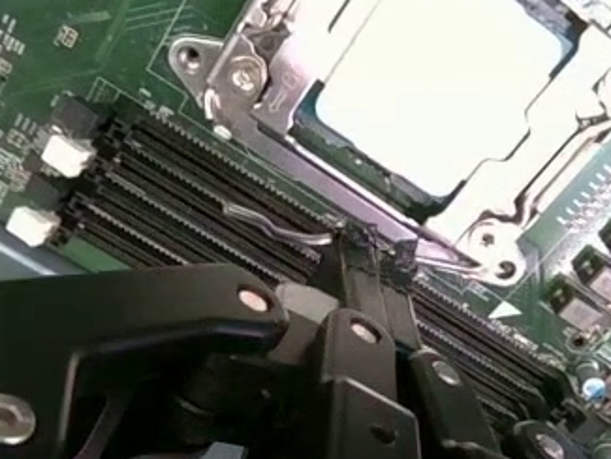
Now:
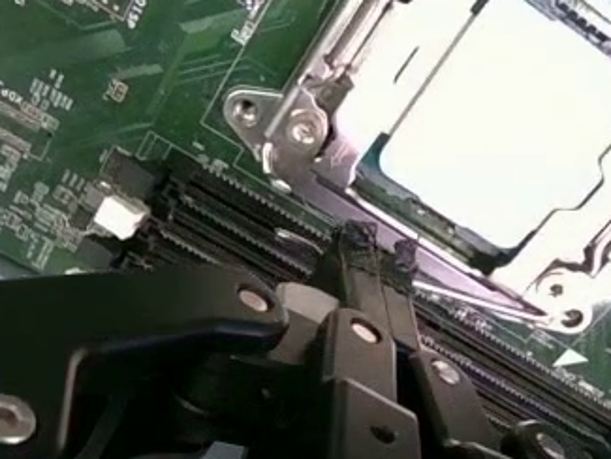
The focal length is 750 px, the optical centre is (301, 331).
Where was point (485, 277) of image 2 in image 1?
[420, 226]
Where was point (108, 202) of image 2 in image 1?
[54, 139]
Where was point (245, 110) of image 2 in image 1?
[190, 58]
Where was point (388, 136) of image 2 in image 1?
[323, 83]
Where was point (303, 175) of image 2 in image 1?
[244, 123]
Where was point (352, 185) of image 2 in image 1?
[290, 132]
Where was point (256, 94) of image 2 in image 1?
[200, 43]
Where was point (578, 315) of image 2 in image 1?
[511, 267]
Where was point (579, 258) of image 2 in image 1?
[511, 211]
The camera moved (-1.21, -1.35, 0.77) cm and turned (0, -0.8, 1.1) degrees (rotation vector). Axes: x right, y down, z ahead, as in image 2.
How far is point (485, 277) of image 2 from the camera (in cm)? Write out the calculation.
Match in image 1: (420, 226)
Lens distortion: small
Corrected for the turn = (420, 226) rotated by (0, 0.8, -1.1) degrees = (429, 223)
Disparity in x = 429 - 485 = -56 px
Pixels from centre = 429 - 301 = 128 px
Depth = (focal length · move right - pixels from centre · move ahead) / disparity = (750 · (-1.21) - 128 · 0.77) / (-56) = (-907.5 - 98.56) / (-56) = -1006.06 / (-56) = 18.0 cm
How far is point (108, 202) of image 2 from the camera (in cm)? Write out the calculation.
Match in image 1: (54, 139)
Lens distortion: small
Corrected for the turn = (54, 139) rotated by (0, 0.8, -1.1) degrees = (62, 145)
Disparity in y = 145 - 202 = -57 px
Pixels from centre = 145 - 331 = -186 px
Depth = (focal length · move down - pixels from centre · move ahead) / disparity = (750 · (-1.35) - (-186) · 0.77) / (-57) = (-1012.5 - (-143.22)) / (-57) = -869.28 / (-57) = 15.3 cm
